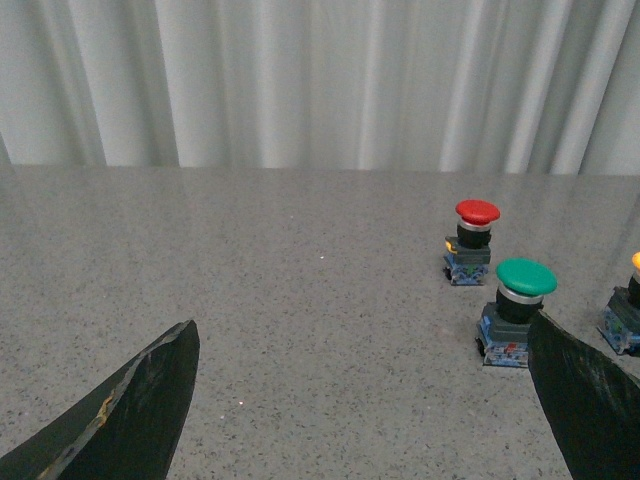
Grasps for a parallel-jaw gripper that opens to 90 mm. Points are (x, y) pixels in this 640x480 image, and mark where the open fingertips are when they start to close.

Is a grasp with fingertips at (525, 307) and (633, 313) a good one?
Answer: No

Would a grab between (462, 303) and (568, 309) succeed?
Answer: Yes

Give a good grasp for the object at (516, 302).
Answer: [[472, 293], [563, 322]]

